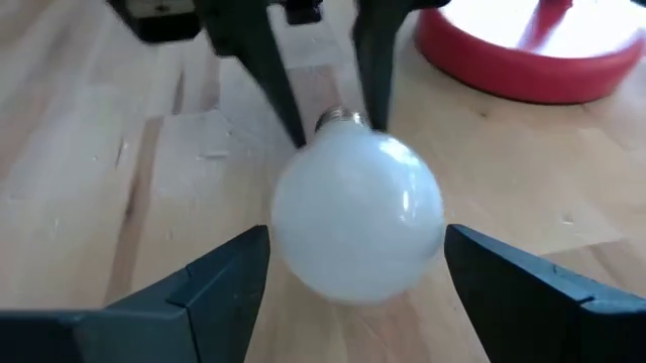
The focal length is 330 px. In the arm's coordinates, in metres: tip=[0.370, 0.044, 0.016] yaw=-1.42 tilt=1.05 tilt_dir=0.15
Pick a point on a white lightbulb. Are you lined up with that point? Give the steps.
White lightbulb: pixel (357, 211)
Spot straight below the gripper: (358, 237)
Error right in the image ≈ -0.001 m
Error up in the image ≈ -0.002 m
Image right, in the arm's axes = (cos(yaw), sin(yaw)) = (cos(-1.42), sin(-1.42)) = (0.150, -0.989)
Image up, in the arm's axes = (-sin(yaw), cos(yaw)) = (0.989, 0.150)
Move = error right × image right + error up × image up = -0.001 × (0.150, -0.989) + (-0.002) × (0.989, 0.150) = (-0.002, 0.001) m
New position = tip + move = (0.370, 0.044) + (-0.002, 0.001) = (0.368, 0.045) m
Length of the move = √((-0.002)² + 0.001²) = 0.002 m
Lined up (within 0.02 m)? 0.002 < 0.02, so yes
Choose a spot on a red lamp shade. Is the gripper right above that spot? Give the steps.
Red lamp shade: pixel (537, 50)
Spot straight below the gripper: (358, 237)
Error right in the image ≈ 0.114 m
Error up in the image ≈ 0.128 m
Image right, in the arm's axes = (cos(yaw), sin(yaw)) = (cos(-1.42), sin(-1.42)) = (0.150, -0.989)
Image up, in the arm's axes = (-sin(yaw), cos(yaw)) = (0.989, 0.150)
Move = error right × image right + error up × image up = 0.114 × (0.150, -0.989) + 0.128 × (0.989, 0.150) = (0.144, -0.094) m
New position = tip + move = (0.370, 0.044) + (0.144, -0.094) = (0.514, -0.050) m
Length of the move = √(0.144² + (-0.094)²) = 0.172 m
Lined up (within 0.02 m)? 0.172 ≥ 0.02, so no
